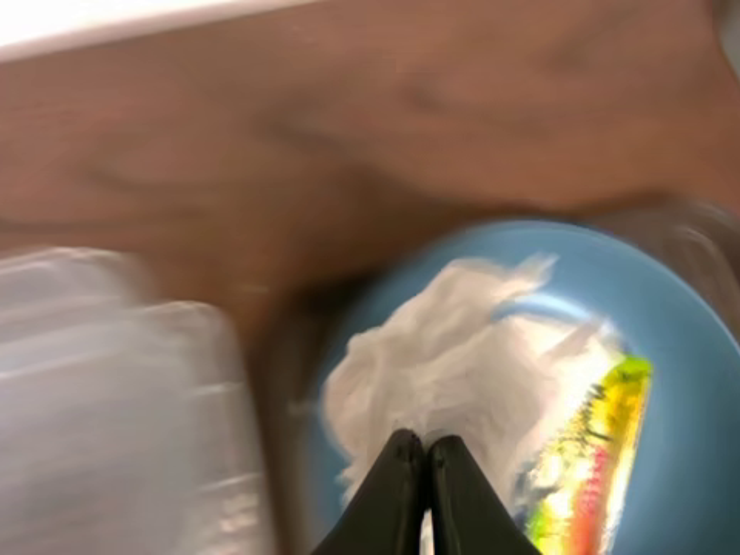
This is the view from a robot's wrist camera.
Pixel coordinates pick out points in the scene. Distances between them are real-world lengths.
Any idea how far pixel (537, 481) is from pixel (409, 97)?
236 mm
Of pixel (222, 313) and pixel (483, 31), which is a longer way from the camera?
pixel (483, 31)
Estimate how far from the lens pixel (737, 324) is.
267 mm
